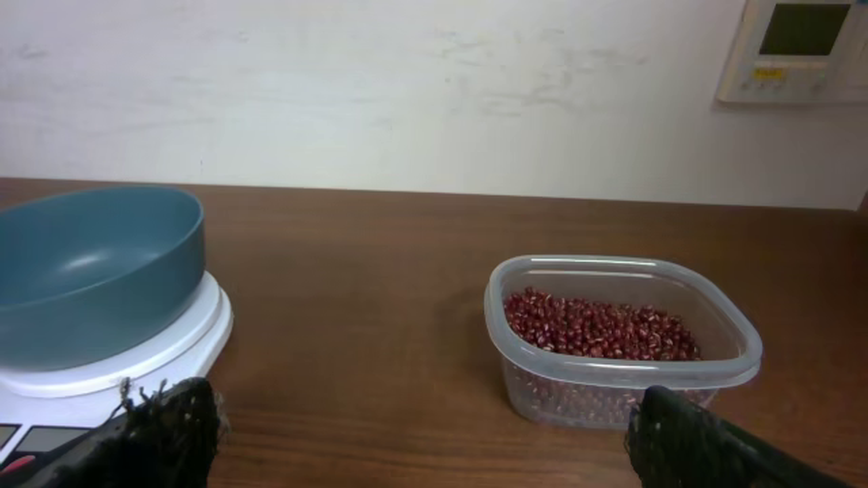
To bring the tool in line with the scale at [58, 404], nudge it left.
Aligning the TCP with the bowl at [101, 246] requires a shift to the left.
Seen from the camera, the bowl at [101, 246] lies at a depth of 0.363 meters.
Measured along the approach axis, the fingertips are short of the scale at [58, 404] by 0.130 meters.
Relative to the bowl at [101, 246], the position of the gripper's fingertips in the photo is lower.
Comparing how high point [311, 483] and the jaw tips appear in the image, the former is lower.
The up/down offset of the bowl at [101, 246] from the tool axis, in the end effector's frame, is 0.081 meters down.
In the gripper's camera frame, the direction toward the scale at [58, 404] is down.
